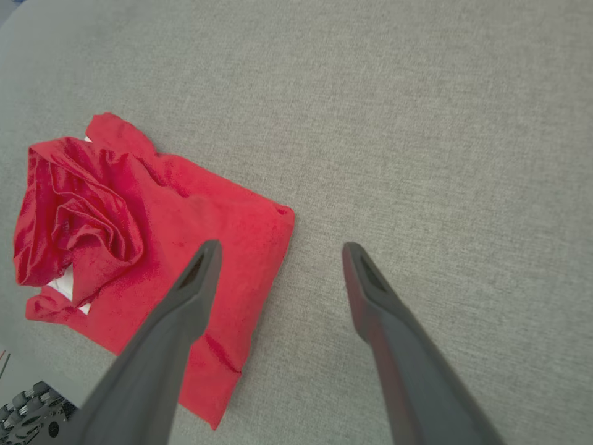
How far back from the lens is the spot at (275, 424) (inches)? Its depth is about 7.5 in.
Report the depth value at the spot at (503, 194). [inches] Looks like 7.3 in.
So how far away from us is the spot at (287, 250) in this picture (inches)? Roughly 8.1 in from the viewpoint.
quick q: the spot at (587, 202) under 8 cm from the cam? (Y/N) N
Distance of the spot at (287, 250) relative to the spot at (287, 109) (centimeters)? I'd say 10.8 cm.
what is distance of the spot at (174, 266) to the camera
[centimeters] Its depth is about 19.4 cm.
